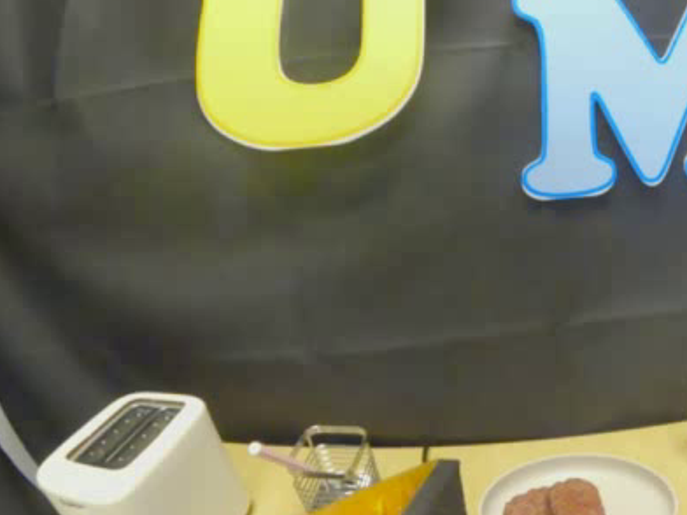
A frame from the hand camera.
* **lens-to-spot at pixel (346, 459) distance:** 65.5 cm.
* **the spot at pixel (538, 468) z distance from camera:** 58.7 cm.
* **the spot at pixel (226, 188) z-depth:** 70.8 cm.
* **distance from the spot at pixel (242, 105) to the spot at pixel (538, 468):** 60.4 cm.
